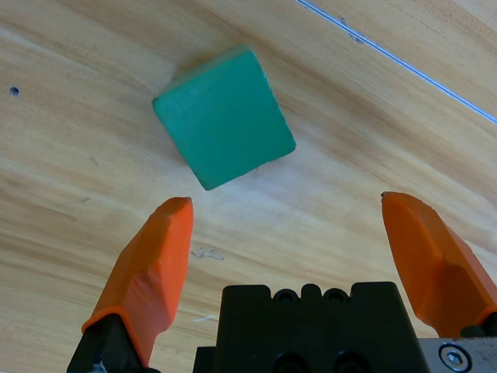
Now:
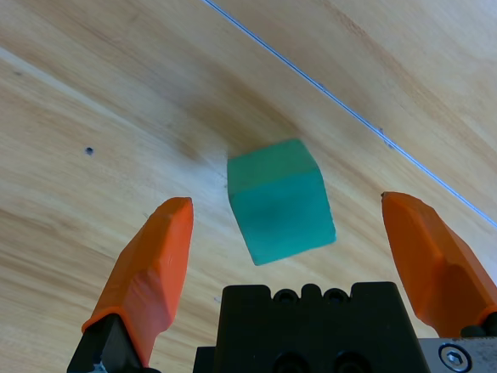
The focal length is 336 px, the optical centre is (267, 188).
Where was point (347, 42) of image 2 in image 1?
out of view
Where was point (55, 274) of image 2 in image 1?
[16, 241]
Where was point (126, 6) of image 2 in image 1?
out of view
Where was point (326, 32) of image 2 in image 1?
out of view
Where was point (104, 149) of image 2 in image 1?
[29, 86]
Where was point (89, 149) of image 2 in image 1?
[14, 89]
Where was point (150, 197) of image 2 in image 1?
[94, 139]
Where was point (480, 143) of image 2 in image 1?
[471, 21]
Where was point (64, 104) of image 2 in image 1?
out of view
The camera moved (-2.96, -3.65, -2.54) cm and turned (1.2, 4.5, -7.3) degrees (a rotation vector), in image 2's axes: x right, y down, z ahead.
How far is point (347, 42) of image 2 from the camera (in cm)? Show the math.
Same point in image 1: out of view, so can't triangulate
Depth by eye ≈ 15.5 cm
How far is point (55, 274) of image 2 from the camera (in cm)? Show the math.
Same point in image 1: (16, 241)
Lens distortion: small
Without the rotation = (16, 241) rotated by (-1.2, -4.5, 7.3) degrees = (-34, 216)
Disparity in x = -34 − 55 = -89 px
Pixels from centre = -34 − 267 = -301 px
Depth = (focal length × move right − pixels from centre × move ahead) / disparity = (336 × (-2.96) − (-301) × (-2.54)) / (-89) = (-994.56 − 764.54) / (-89) = -1759.1 / (-89) = 19.8 cm
